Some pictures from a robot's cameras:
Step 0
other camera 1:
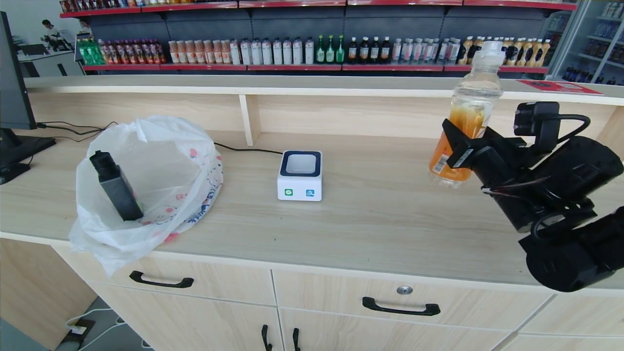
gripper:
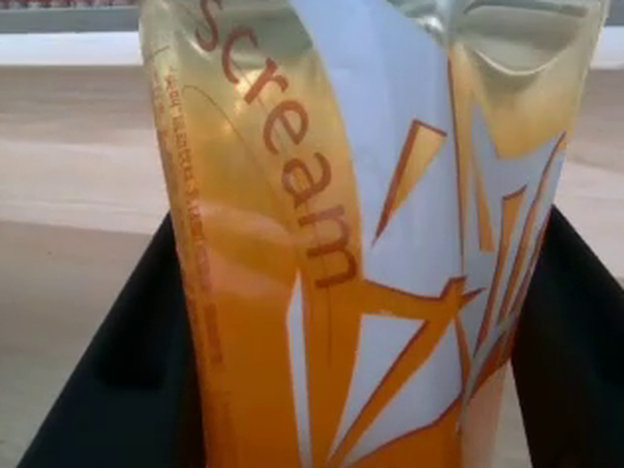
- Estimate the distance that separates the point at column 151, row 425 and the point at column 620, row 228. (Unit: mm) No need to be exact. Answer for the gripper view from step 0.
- It's about 378 mm.
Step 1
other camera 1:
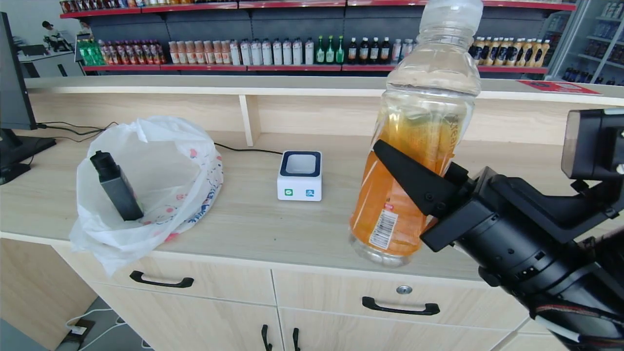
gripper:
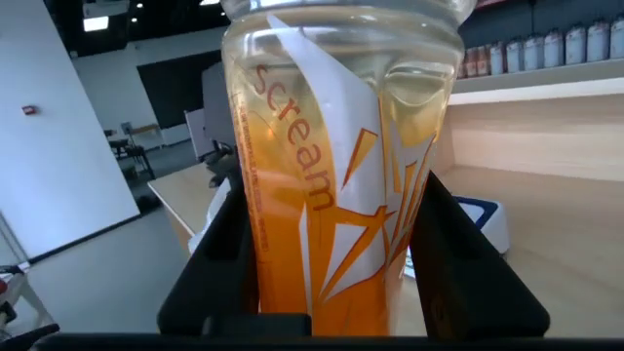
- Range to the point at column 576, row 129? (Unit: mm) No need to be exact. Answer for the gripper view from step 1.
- Roughly 466 mm.
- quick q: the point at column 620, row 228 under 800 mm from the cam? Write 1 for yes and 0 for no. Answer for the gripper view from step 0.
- 1
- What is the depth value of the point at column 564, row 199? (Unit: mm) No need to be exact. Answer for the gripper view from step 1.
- The camera is 439 mm from the point at column 564, row 199.
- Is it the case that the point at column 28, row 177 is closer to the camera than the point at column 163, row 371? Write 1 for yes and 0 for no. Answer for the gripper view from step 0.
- 0
